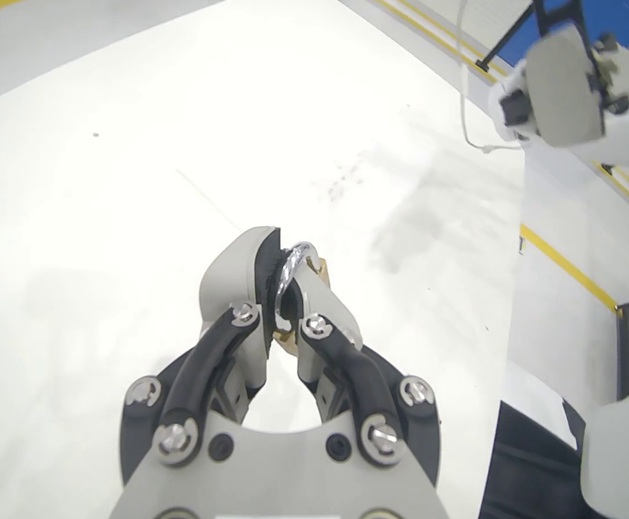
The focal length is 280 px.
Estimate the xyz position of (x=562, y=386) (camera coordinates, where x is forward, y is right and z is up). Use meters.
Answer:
(1.512, 1.308, -0.671)

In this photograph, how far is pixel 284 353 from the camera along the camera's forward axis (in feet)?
0.786

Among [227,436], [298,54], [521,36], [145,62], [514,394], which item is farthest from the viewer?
[521,36]

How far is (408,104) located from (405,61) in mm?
145

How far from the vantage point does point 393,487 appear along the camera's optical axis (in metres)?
0.056

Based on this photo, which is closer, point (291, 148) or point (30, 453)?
point (30, 453)

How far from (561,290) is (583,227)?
2.828ft

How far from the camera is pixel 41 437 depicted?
0.151 metres

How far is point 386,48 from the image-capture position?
54.1cm

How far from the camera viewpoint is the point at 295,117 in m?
0.355

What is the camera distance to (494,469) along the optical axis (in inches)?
29.43

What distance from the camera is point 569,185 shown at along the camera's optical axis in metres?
2.468

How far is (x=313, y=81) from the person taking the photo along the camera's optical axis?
1.316 ft

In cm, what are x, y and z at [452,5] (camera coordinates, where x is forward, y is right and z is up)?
(237.3, 121.6, 221.6)

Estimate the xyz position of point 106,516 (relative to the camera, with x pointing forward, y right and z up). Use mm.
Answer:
(152, -129, -163)

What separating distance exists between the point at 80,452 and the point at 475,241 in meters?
0.480

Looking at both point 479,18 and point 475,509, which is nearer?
point 475,509

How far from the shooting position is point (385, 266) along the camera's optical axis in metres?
0.324

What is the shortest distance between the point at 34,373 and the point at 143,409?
0.178m

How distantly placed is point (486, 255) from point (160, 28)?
1.773 ft

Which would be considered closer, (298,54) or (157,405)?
(157,405)

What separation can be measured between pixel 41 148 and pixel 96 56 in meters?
0.144

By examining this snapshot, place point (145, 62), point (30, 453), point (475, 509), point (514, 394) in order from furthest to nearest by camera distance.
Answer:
point (514, 394), point (145, 62), point (475, 509), point (30, 453)
